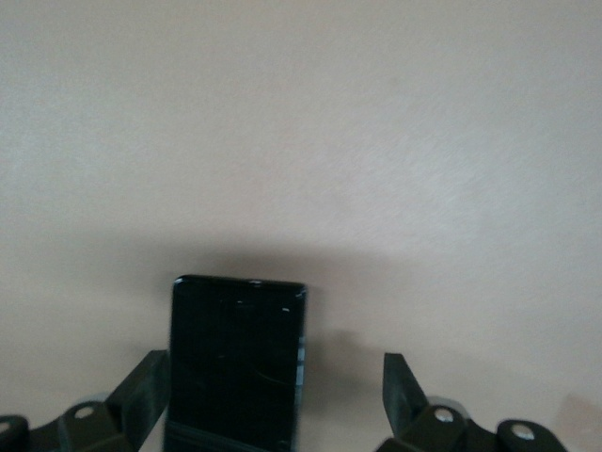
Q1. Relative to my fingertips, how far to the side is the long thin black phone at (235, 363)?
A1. Left: 0.9 inches

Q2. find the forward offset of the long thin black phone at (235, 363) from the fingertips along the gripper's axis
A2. Approx. 0.5 inches

